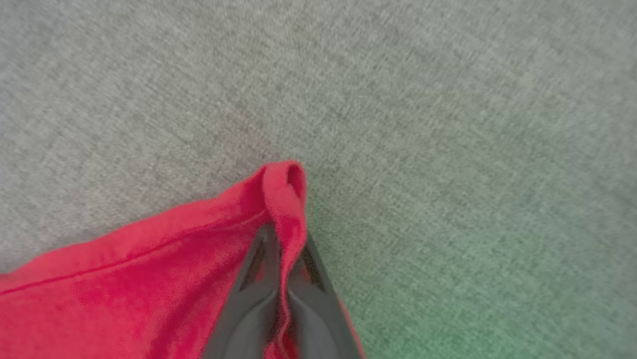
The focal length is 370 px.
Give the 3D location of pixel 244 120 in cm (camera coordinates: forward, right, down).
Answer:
(9.9, -2.0, -1.6)

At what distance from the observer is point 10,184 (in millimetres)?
97

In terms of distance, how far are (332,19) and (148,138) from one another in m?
0.061

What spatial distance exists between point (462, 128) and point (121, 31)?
0.322ft

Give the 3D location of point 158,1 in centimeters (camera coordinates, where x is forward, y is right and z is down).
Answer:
(10.0, -4.5, -5.1)

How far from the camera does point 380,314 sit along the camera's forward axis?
0.099m

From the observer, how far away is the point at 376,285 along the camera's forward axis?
99mm

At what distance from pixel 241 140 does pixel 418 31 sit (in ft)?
0.185

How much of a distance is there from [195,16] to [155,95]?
0.025m

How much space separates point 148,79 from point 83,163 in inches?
1.18

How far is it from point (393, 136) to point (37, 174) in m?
0.100

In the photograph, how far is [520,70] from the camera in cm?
10.3

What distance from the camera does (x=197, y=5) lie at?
0.101 m

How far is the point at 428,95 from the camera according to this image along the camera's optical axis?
10.3 centimetres

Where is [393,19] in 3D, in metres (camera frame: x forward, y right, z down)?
(0.104, 0.020, -0.044)

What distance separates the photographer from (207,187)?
0.098 m

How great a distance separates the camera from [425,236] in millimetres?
101

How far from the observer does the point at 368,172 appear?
0.100m
